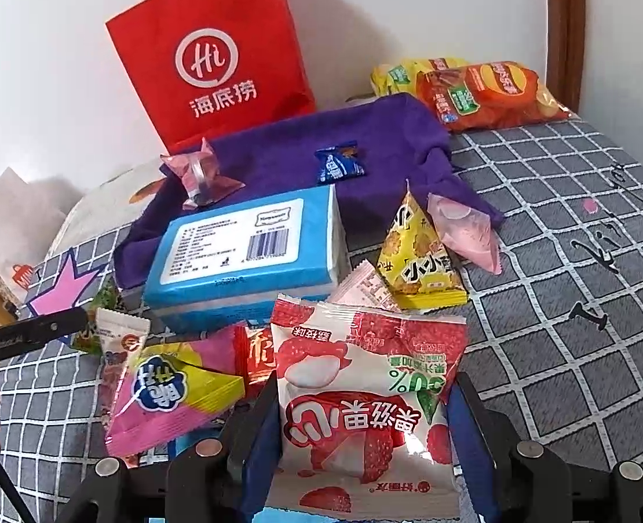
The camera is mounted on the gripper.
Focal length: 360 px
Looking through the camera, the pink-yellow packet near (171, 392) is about 19.1 cm away.
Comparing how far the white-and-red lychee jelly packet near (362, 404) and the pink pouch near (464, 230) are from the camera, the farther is the pink pouch.
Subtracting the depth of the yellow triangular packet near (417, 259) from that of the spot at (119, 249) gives 10.9 cm.
